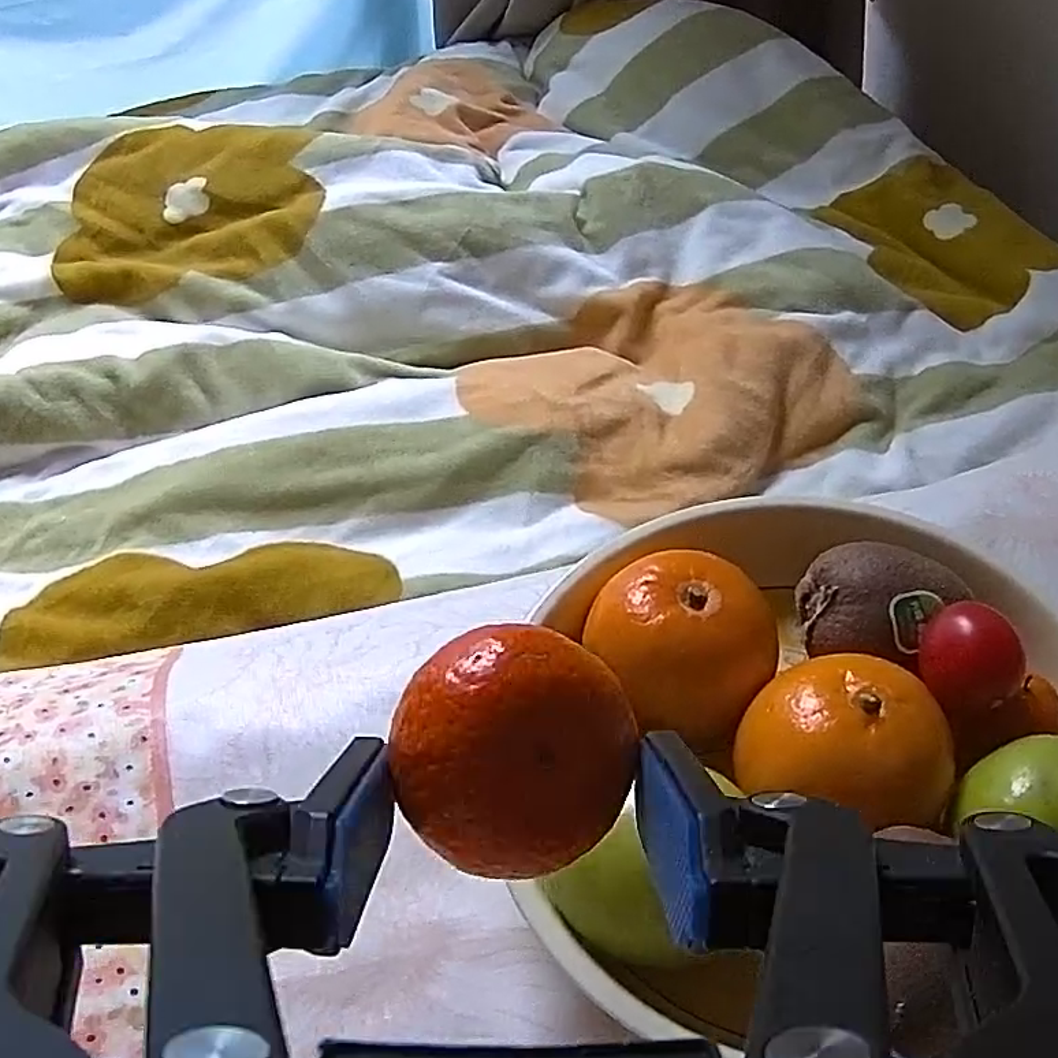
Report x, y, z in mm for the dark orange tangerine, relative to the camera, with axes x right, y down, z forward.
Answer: (0, 29, 135)
